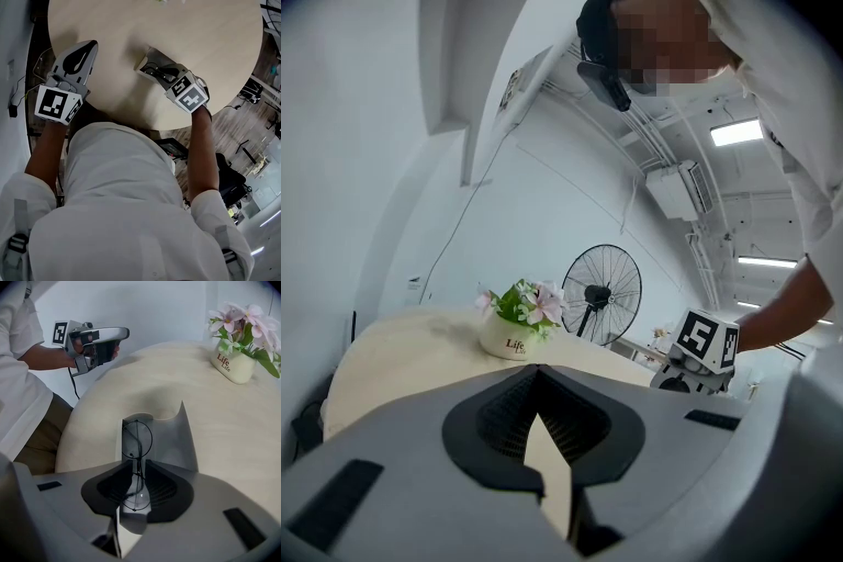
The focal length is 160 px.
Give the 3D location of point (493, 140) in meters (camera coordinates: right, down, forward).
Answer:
(-0.462, -1.046, 0.924)

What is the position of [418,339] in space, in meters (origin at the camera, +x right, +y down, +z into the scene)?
(-0.250, 0.107, 0.217)

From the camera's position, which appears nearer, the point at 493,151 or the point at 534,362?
the point at 534,362

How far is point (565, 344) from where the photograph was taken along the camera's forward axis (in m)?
0.639

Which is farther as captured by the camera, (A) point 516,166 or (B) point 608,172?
(B) point 608,172

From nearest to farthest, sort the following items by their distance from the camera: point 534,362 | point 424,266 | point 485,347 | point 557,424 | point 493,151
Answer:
1. point 557,424
2. point 485,347
3. point 534,362
4. point 424,266
5. point 493,151

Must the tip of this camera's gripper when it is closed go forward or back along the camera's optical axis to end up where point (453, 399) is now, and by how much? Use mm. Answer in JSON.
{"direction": "back", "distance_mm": 49}

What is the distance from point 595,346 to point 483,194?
4.804ft

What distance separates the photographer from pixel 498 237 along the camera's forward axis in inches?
54.34

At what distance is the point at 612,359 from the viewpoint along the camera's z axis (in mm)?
685

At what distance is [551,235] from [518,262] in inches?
18.07

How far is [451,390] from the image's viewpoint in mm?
64

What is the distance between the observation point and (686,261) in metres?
3.804

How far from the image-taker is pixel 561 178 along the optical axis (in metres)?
1.674

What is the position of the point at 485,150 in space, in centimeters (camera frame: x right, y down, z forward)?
(-49.7, -92.6, 89.2)

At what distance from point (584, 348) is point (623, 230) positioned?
207.9 centimetres

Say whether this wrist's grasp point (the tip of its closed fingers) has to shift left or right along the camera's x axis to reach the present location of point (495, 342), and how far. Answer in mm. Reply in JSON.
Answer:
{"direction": "left", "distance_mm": 118}

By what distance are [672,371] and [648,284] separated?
2.915 m

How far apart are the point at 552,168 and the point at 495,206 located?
2.631 ft

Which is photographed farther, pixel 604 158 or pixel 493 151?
pixel 604 158

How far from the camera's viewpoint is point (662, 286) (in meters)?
3.149

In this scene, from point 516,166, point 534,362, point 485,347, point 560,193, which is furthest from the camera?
point 560,193

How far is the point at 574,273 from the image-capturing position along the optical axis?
1.152 metres

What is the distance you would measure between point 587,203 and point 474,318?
188.2 cm

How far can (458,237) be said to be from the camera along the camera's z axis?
117.8 cm

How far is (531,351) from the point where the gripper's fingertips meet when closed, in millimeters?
264

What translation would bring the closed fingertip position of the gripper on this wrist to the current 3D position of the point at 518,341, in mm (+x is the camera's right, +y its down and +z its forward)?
(-75, 68, 200)
